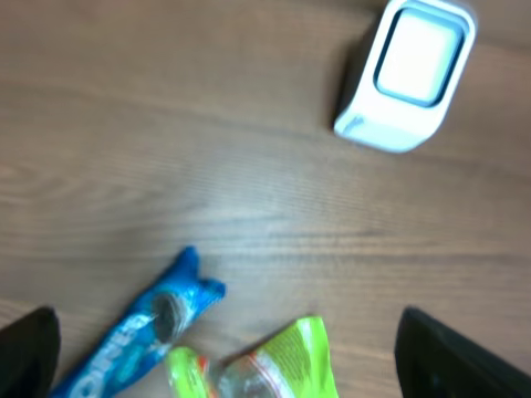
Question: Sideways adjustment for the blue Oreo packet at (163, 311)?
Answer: left by 0.052 meters

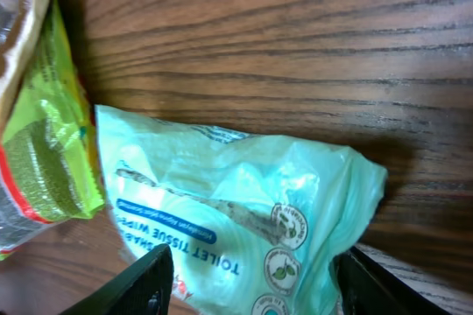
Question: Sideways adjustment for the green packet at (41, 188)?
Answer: left by 0.130 meters

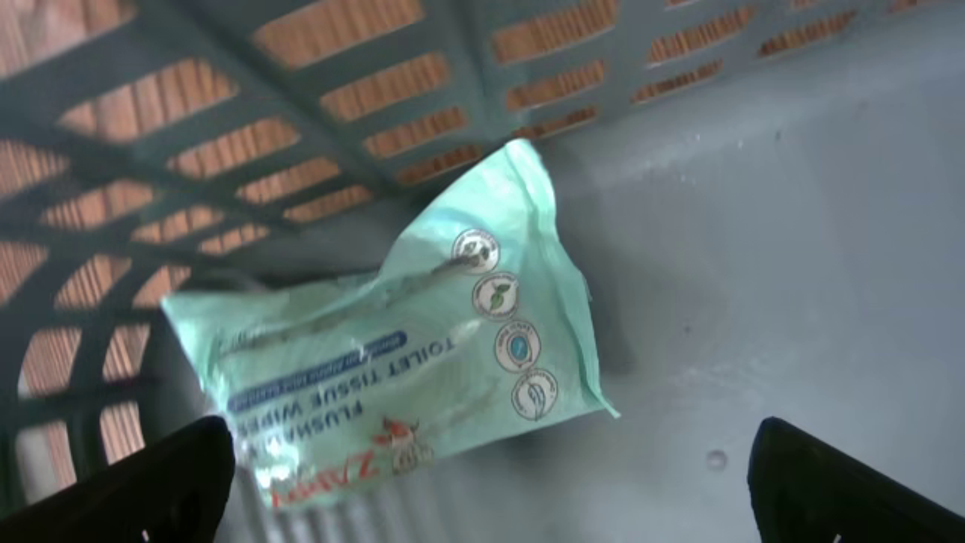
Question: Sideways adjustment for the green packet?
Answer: left by 0.030 meters

